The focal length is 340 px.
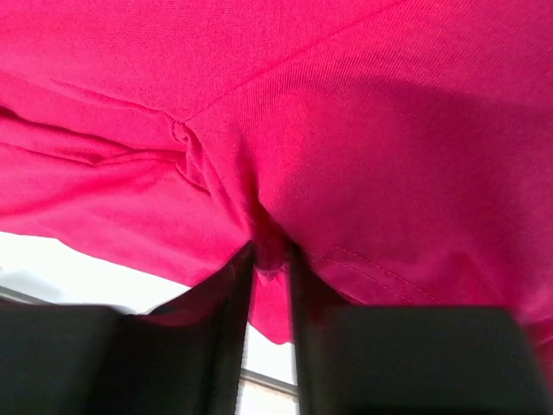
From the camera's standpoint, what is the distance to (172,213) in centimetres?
16.4

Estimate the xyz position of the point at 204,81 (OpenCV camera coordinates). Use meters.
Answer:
(-0.025, -0.039, 0.107)

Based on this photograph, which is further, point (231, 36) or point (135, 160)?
point (135, 160)

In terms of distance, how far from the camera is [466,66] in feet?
0.277

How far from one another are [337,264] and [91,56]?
0.118 metres

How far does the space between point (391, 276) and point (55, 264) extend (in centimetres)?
26.4

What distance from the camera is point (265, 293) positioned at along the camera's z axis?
17.9 cm

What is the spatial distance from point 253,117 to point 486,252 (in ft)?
0.310

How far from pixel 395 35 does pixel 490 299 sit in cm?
10.7

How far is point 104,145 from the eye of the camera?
6.04 inches

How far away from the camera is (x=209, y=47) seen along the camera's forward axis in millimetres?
100

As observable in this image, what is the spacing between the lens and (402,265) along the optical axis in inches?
5.39

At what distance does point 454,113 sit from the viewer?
0.093m

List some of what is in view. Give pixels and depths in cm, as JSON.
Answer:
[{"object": "shirt", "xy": [346, 130], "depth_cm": 10.4}]

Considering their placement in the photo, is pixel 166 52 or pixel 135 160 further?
pixel 135 160

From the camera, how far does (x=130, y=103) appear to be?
0.413 ft

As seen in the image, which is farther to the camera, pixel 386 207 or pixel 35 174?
pixel 35 174

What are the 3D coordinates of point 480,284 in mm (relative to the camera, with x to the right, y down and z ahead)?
(76, 30, 130)
